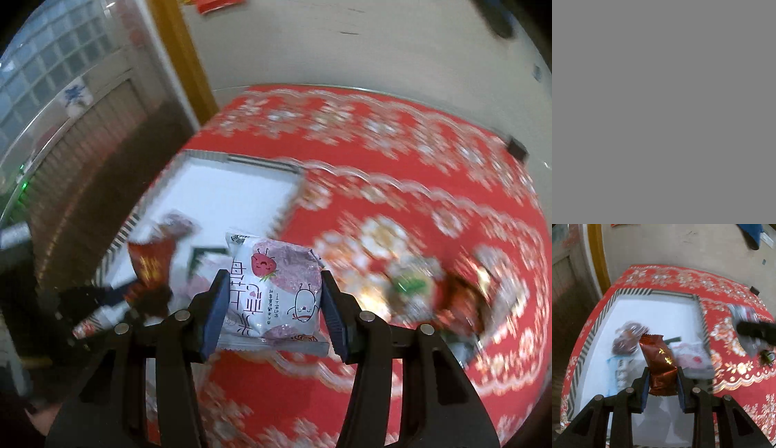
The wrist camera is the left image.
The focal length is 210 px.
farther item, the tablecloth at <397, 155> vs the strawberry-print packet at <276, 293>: tablecloth
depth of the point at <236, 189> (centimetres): 30.8
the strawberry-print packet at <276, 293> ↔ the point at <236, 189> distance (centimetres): 22.6
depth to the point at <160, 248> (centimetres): 18.9
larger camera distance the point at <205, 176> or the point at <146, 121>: point at <146, 121>
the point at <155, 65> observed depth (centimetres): 41.5
